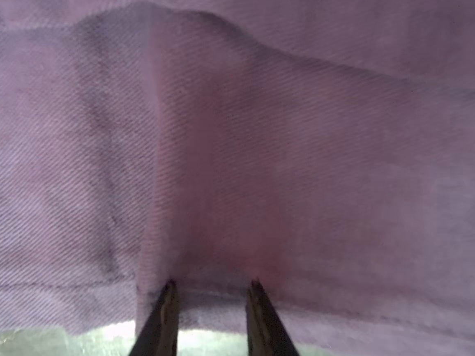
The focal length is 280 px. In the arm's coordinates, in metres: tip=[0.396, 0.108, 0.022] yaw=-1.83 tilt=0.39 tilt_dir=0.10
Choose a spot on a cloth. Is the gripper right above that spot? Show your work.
Cloth: at (127, 95)
Going straight down, the gripper lands at: (209, 282)
Offset right in the image ≈ -0.029 m
Offset up in the image ≈ 0.065 m
Image right, in the arm's axes = (cos(yaw), sin(yaw)) = (cos(-1.83), sin(-1.83)) = (-0.256, -0.967)
Image up, in the arm's axes = (-sin(yaw), cos(yaw)) = (0.967, -0.256)
Move = offset right × image right + offset up × image up = -0.029 × (-0.256, -0.967) + 0.065 × (0.967, -0.256) = (0.070, 0.011) m
New position = tip + move = (0.396, 0.108) + (0.070, 0.011) = (0.466, 0.119) m
Distance to move = √(0.070² + 0.011²) = 0.071 m
Lined up (within 0.02 m)? 0.071 ≥ 0.02, so no
